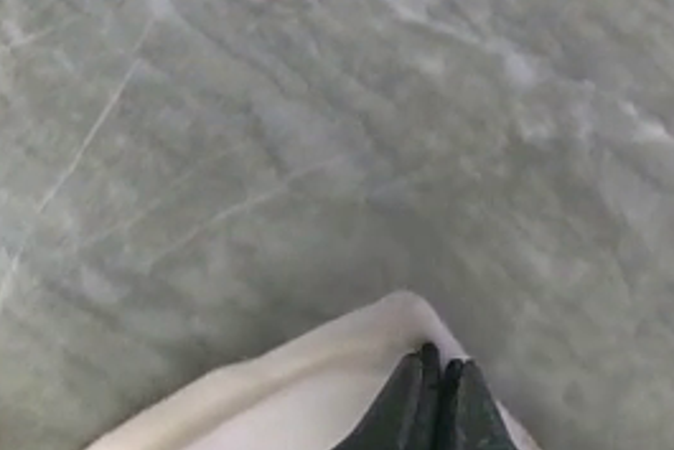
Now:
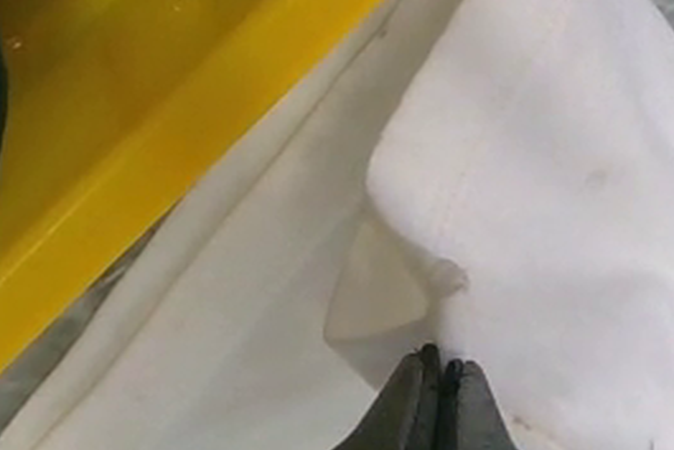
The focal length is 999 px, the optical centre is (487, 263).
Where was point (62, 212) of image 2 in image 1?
out of view
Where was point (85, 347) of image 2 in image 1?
out of view
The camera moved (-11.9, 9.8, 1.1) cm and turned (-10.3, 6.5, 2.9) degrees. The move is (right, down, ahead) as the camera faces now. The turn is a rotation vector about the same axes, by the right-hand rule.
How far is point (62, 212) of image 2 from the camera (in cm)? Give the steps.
Match in image 1: out of view, so can't triangulate
Estimated depth ≈ 13.5 cm
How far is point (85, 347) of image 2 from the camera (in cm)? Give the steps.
Match in image 1: out of view, so can't triangulate
Estimated depth ≈ 20.8 cm
